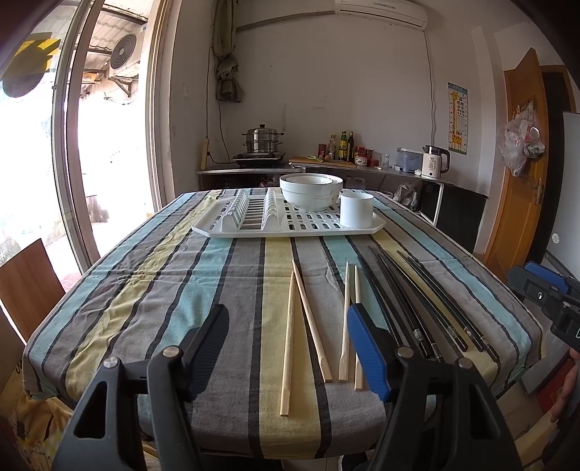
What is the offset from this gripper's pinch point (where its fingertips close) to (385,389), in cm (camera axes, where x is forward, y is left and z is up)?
(-7.1, -3.4, -1.3)

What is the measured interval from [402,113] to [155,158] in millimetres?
1897

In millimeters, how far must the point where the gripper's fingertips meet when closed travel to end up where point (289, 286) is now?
143

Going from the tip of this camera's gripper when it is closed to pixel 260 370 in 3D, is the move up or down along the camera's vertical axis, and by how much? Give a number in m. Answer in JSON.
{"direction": "down", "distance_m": 0.067}

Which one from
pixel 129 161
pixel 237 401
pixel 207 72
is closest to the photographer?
pixel 237 401

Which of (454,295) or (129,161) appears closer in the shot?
(454,295)

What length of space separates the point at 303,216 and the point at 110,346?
1.438ft

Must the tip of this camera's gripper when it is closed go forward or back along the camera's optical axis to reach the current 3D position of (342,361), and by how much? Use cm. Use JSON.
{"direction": "forward", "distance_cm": 4.1}

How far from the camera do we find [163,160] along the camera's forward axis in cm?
113.8

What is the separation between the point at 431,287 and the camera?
0.877 feet

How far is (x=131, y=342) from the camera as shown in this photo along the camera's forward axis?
0.17 meters

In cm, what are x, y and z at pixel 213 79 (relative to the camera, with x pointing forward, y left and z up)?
(131.3, 57.4, 133.7)

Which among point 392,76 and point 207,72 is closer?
point 207,72

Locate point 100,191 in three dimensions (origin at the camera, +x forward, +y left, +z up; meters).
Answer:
(2.138, 2.498, 0.768)

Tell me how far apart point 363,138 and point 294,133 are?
575 millimetres

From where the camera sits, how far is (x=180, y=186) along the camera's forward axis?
1.28 meters

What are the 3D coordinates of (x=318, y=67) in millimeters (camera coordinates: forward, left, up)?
(1391, -263, 1510)

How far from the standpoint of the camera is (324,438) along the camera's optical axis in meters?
0.11

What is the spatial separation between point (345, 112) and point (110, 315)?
192.8 centimetres

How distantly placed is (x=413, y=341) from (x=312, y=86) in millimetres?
1935

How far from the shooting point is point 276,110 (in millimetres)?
1609

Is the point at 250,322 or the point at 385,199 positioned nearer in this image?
the point at 250,322

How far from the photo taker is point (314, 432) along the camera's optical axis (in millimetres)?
118

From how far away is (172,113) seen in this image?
1.03m

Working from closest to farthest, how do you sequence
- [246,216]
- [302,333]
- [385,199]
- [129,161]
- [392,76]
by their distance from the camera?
[302,333]
[246,216]
[385,199]
[392,76]
[129,161]

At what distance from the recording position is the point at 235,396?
0.14 metres

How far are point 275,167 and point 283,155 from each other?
269 mm
